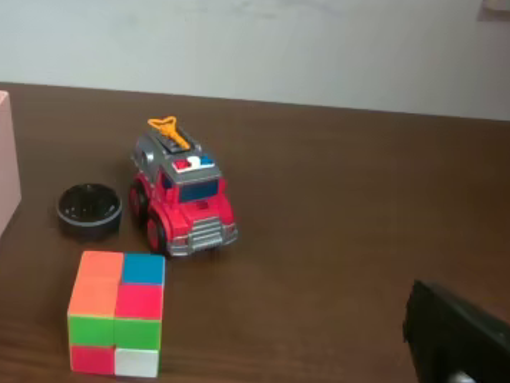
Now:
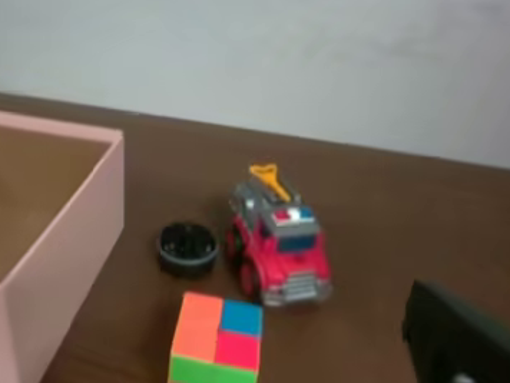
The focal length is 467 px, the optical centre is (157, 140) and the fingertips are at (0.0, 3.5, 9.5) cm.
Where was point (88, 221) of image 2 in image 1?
out of view
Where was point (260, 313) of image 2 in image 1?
[163, 262]
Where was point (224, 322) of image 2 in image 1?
[125, 275]
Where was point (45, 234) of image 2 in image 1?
out of view
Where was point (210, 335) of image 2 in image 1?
[110, 290]
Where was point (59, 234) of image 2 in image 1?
out of view
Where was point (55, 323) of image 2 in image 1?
out of view
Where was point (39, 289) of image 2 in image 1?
out of view
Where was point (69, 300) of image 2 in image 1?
out of view
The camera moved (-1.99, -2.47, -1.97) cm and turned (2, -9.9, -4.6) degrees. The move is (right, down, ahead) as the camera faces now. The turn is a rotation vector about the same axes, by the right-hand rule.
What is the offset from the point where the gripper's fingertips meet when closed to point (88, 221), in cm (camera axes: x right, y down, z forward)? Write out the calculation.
Same point in image 1: out of view, so can't triangulate
Depth ≈ 34.3 cm
Right of the camera = (x - centre x) * depth / focal length = (88 - 157) * 34.3 / 467 = -5.1 cm
Down from the camera = (y - centre y) * depth / focal length = (221 - 140) * 34.3 / 467 = 5.9 cm
From the fingertips = (right, down, depth) - fingertips = (-5.1, 5.9, 34.3) - (0.0, 3.5, 9.5) = (-5.1, 2.4, 24.8) cm
Between the fingers? no
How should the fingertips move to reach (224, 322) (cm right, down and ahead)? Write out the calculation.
Same point in image 1: (125, 275)
Lens distortion: small
With the camera's turn undone = (125, 275) rotated by (-2, 9.9, 4.6) degrees = (194, 293)
Shift in x = 194 - 224 = -30 px
Pixels from centre = 194 - 157 = 37 px
Depth = (focal length * move right - pixels from centre * move ahead) / shift = (467 * (-1.99) - 37 * (-1.97)) / (-30) = (-929.33 - (-72.89)) / (-30) = -856.44 / (-30) = 28.5 cm
Right of the camera = (x - centre x) * depth / focal length = (224 - 157) * 28.5 / 467 = 4.1 cm
Down from the camera = (y - centre y) * depth / focal length = (322 - 140) * 28.5 / 467 = 11.1 cm
From the fingertips = (right, down, depth) - fingertips = (4.1, 11.1, 28.5) - (0.0, 3.5, 9.5) = (4.1, 7.6, 19.0) cm
Between the fingers? no
